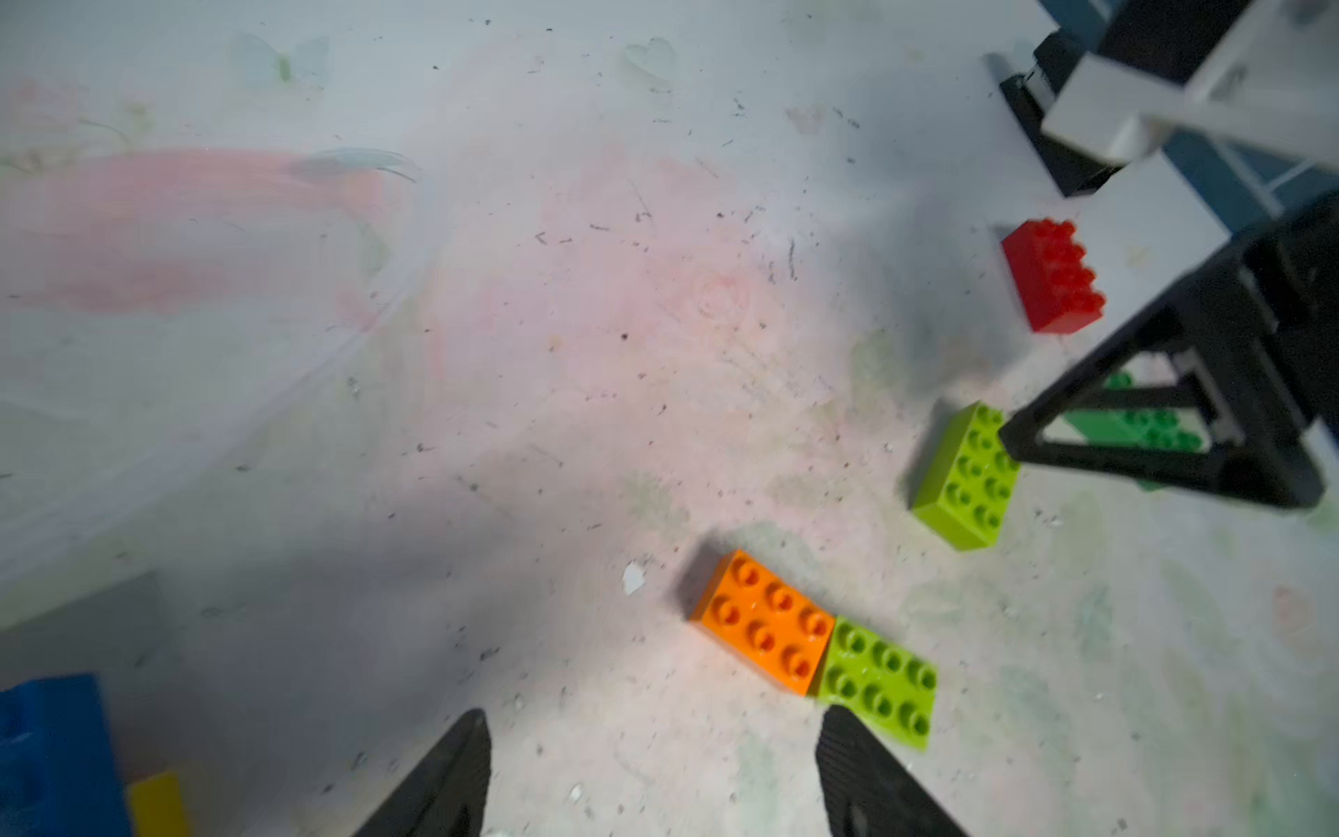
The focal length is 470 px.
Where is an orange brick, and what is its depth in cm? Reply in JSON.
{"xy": [755, 614], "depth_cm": 17.9}
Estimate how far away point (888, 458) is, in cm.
23.5
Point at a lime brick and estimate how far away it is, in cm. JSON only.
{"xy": [964, 492], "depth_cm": 21.4}
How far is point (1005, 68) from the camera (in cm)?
35.9
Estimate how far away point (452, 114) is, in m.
0.24
